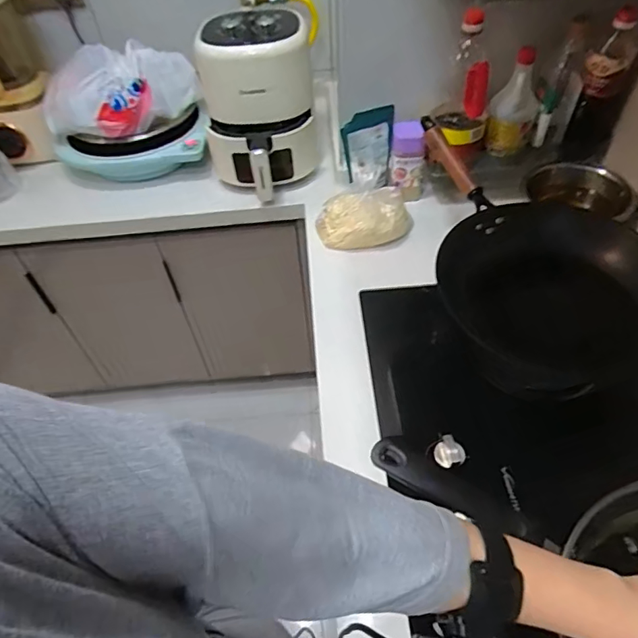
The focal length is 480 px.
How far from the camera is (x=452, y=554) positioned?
0.32 metres

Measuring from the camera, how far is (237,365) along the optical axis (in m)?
1.42

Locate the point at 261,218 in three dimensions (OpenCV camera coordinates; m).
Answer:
(-0.130, -0.225, 1.083)

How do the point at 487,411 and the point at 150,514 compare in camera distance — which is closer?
the point at 150,514

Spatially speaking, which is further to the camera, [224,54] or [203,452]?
[224,54]

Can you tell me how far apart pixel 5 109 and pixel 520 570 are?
1.17 metres

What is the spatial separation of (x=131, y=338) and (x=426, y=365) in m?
0.86

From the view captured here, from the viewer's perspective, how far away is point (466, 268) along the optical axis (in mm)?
785

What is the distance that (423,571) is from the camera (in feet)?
1.00

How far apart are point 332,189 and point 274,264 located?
23.1cm

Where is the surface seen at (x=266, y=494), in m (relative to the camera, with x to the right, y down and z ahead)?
(-0.031, 0.102, 0.280)

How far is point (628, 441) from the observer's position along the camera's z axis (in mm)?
728

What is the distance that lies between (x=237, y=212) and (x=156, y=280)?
0.991ft

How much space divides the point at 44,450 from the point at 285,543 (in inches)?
5.43

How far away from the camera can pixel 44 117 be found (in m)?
1.00

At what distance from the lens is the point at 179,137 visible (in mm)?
1030

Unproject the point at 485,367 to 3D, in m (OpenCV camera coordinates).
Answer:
(0.279, 0.082, 0.809)

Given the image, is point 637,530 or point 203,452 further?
point 637,530

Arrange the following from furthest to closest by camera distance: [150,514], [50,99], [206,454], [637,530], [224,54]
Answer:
[50,99]
[224,54]
[637,530]
[206,454]
[150,514]

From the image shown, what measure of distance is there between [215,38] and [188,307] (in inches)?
24.82

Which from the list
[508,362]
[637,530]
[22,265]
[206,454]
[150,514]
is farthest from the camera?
[22,265]

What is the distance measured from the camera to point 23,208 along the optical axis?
1020mm

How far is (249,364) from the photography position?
142.4cm
